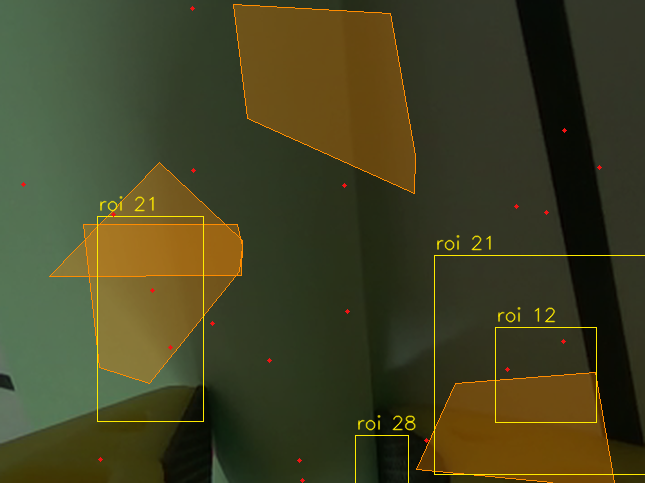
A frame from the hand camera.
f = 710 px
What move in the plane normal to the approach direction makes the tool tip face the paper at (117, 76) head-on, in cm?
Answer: Just 2.1 cm left and 4.6 cm up.
